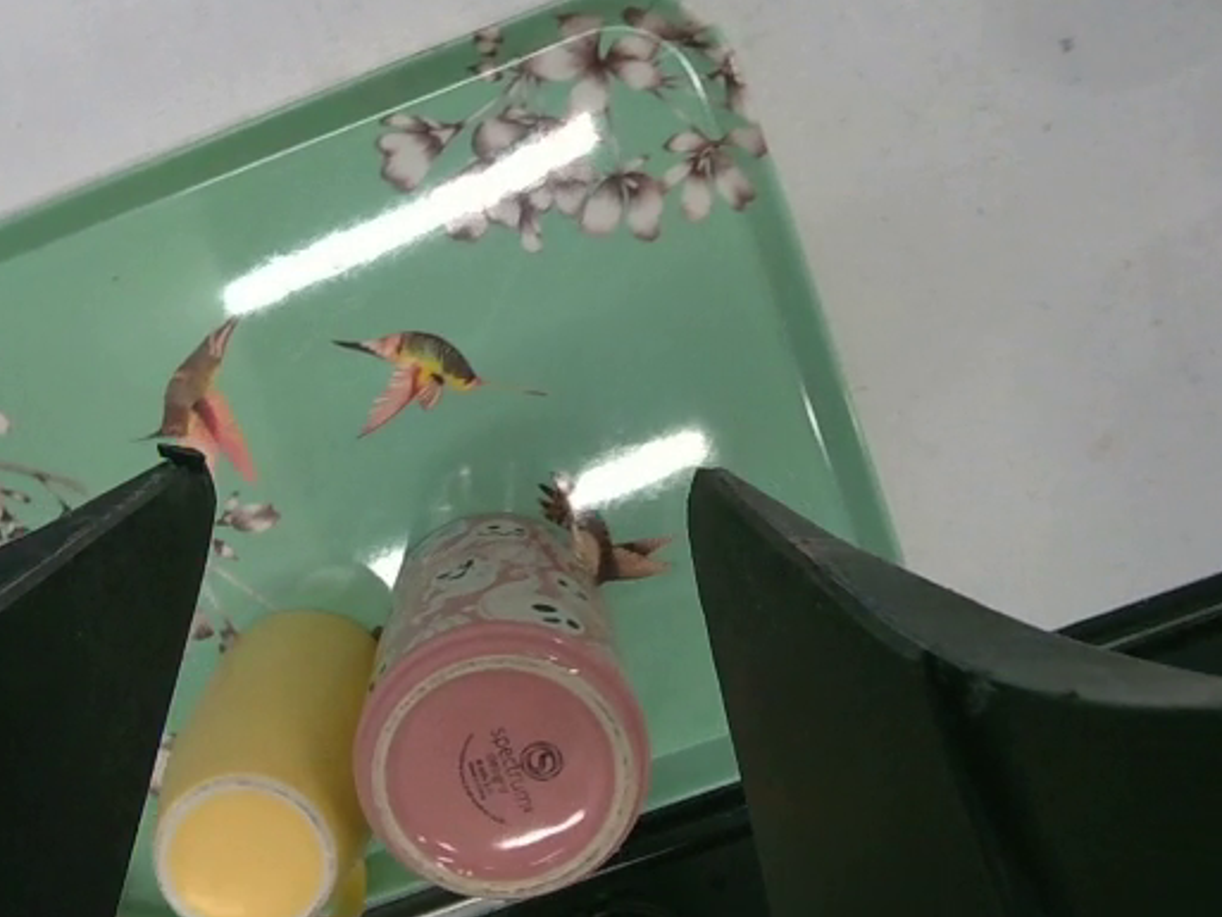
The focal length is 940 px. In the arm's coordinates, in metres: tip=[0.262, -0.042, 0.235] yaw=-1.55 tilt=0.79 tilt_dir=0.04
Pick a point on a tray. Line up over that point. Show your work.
Tray: pixel (720, 344)
Where the gripper would land: (481, 370)
Gap right in the image ≈ 0.092 m
Gap up in the image ≈ 0.010 m
Image right, in the arm's axes = (cos(yaw), sin(yaw)) = (cos(-1.55), sin(-1.55)) = (0.021, -1.000)
Image up, in the arm's axes = (-sin(yaw), cos(yaw)) = (1.000, 0.021)
Move = gap right × image right + gap up × image up = 0.092 × (0.021, -1.000) + 0.010 × (1.000, 0.021) = (0.012, -0.092) m
Goal = tip + move = (0.262, -0.042) + (0.012, -0.092) = (0.274, -0.134) m
Distance to move = √(0.012² + (-0.092)²) = 0.093 m
Already lined up (within 0.02 m)? 0.093 ≥ 0.02, so no
